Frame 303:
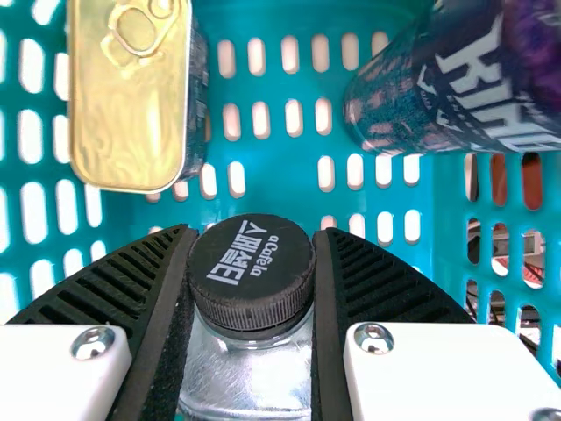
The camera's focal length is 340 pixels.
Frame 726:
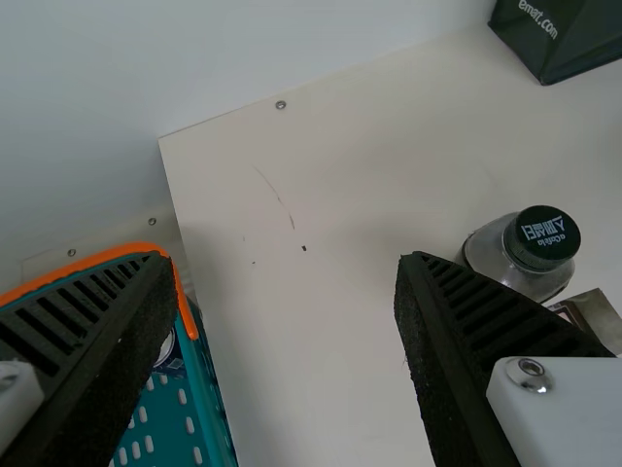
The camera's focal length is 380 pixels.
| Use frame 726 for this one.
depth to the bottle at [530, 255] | 9 inches |
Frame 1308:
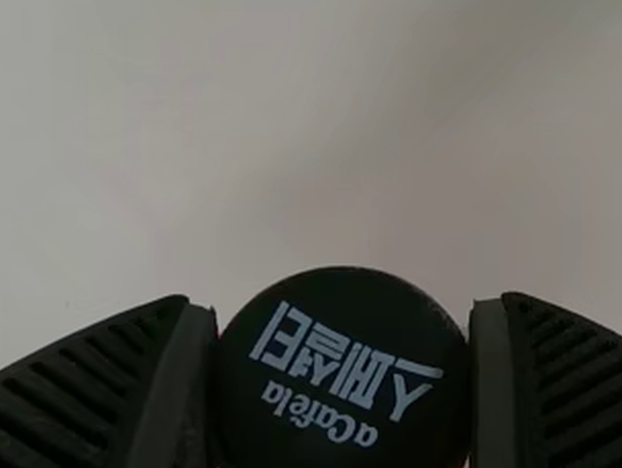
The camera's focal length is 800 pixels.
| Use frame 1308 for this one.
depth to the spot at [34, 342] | 12 inches |
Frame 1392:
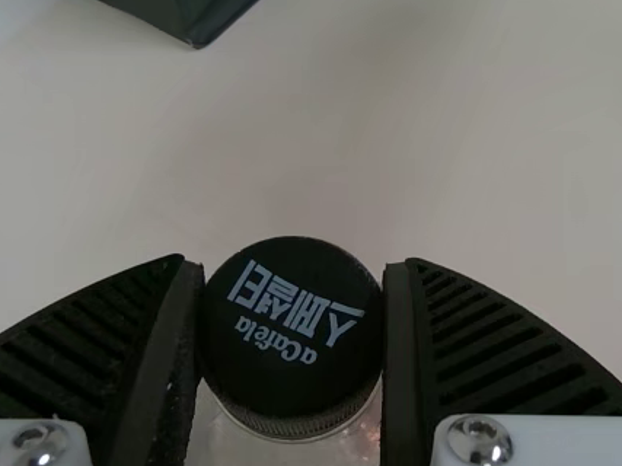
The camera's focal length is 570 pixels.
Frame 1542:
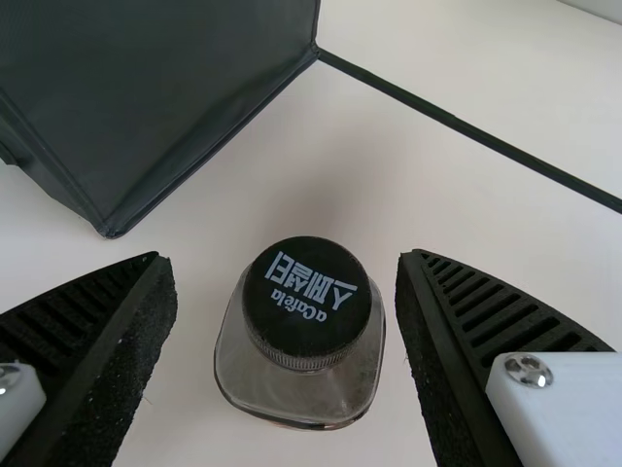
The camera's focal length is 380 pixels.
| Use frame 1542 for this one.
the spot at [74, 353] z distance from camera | 3 inches |
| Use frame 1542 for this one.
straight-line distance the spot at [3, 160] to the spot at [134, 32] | 8 inches |
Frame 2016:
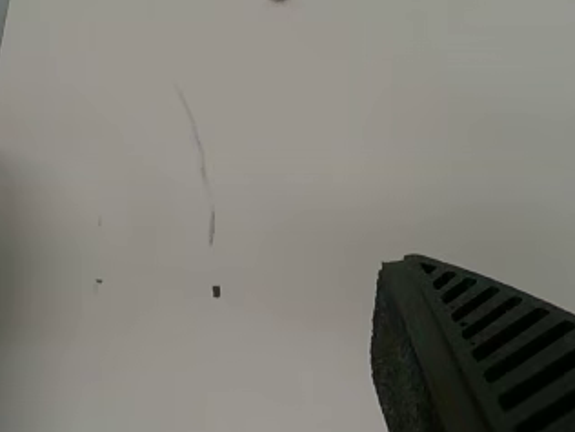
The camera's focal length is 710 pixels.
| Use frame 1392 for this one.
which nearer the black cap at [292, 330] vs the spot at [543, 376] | The spot at [543, 376] |
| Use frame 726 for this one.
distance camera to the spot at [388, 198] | 17 inches |
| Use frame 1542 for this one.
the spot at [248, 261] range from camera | 11 inches |
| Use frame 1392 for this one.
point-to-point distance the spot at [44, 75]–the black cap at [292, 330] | 16 inches |
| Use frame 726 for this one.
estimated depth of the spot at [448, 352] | 3 inches |
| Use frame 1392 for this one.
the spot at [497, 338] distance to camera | 4 inches |
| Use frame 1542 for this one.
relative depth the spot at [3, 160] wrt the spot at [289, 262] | 8 inches |
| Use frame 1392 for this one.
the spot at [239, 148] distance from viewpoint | 15 inches |
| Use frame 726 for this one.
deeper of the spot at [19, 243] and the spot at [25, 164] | The spot at [19, 243] |
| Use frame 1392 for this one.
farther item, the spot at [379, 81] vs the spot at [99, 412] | The spot at [379, 81] |
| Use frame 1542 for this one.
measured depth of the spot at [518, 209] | 13 inches |
